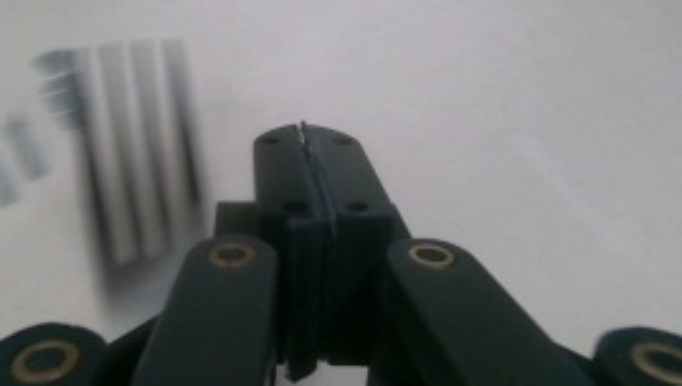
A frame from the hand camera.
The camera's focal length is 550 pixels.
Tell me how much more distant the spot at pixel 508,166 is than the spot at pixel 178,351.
Roughly 86mm

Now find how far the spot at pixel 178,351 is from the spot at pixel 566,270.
Roughly 113mm

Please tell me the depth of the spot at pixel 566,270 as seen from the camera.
Roughly 144mm

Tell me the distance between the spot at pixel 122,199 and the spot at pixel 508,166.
Roughly 93mm

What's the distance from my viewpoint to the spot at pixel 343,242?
Roughly 85mm

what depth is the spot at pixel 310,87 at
Roughly 129mm

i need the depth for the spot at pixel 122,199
Roughly 108mm

